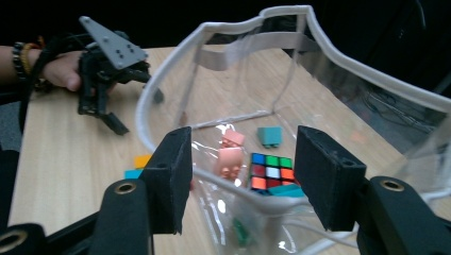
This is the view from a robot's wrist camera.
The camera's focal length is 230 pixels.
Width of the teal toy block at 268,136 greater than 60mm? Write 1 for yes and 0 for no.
0

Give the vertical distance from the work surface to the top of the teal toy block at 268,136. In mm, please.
30mm.

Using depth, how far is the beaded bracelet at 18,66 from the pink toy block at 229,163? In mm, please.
353mm.

